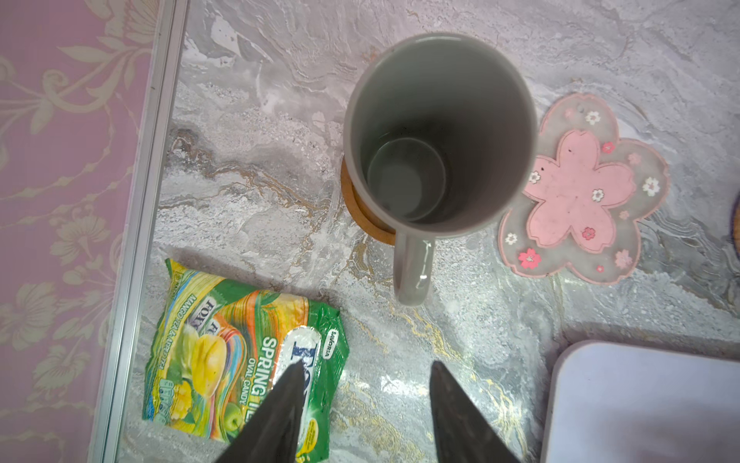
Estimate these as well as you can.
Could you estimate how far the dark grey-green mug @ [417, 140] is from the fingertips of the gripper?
0.176 meters

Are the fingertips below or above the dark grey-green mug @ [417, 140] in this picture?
below

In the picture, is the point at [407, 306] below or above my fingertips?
above

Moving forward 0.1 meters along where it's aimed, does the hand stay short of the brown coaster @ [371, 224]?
yes

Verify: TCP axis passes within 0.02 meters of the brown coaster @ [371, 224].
yes

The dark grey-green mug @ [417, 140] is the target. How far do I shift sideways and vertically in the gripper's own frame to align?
right 0.042 meters, then up 0.050 meters

